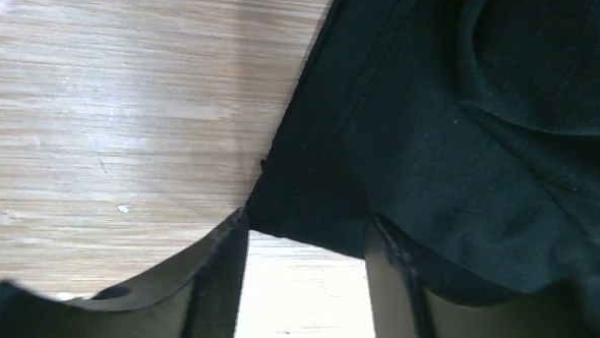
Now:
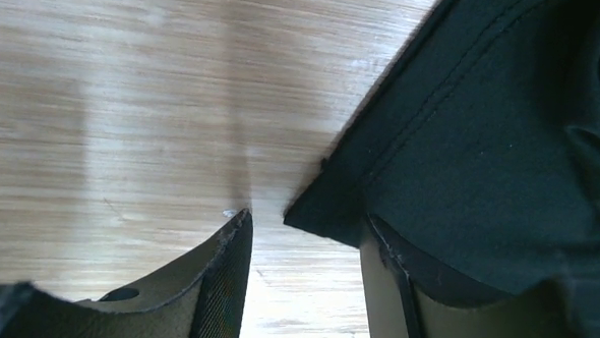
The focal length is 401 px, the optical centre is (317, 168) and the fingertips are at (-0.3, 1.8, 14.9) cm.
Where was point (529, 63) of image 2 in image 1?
[432, 38]
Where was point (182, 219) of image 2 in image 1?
[75, 216]
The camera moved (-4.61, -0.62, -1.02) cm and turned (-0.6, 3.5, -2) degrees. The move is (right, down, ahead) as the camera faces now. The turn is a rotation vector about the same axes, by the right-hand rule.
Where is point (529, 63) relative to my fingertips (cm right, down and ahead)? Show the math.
In image 1: (432, 38)
Lens distortion: small
Corrected for the turn = (432, 38) rotated by (0.6, -3.5, 2) degrees = (411, 39)
Disparity in x = 411 - 529 = -118 px
Pixels from centre = 411 - 317 = 94 px
Depth = (focal length × move right - pixels from centre × move ahead) / disparity = (401 × (-4.61) - 94 × (-1.02)) / (-118) = (-1848.61 - (-95.88)) / (-118) = -1752.73 / (-118) = 14.9 cm
Right of the camera = (x - centre x) × depth / focal length = (529 - 317) × 14.9 / 401 = 7.9 cm
Down from the camera = (y - centre y) × depth / focal length = (63 - 168) × 14.9 / 401 = -3.9 cm
Offset = (right, down, depth) - fingertips = (7.9, -3.9, 14.9) - (-0.3, 1.8, 14.9) = (8.2, -5.7, 0.0) cm
Between the fingers? no
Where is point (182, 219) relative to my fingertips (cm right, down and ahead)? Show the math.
In image 1: (75, 216)
Lens distortion: small
Corrected for the turn = (75, 216) rotated by (0.6, -3.5, 2) degrees = (39, 204)
Disparity in x = 39 - 182 = -143 px
Pixels from centre = 39 - 317 = -278 px
Depth = (focal length × move right - pixels from centre × move ahead) / disparity = (401 × (-4.61) - (-278) × (-1.02)) / (-143) = (-1848.61 - 283.56) / (-143) = -2132.17 / (-143) = 14.9 cm
Right of the camera = (x - centre x) × depth / focal length = (182 - 317) × 14.9 / 401 = -5.0 cm
Down from the camera = (y - centre y) × depth / focal length = (219 - 168) × 14.9 / 401 = 1.9 cm
Offset = (right, down, depth) - fingertips = (-5.0, 1.9, 14.9) - (-0.3, 1.8, 14.9) = (-4.7, 0.1, 0.0) cm
Between the fingers? maybe
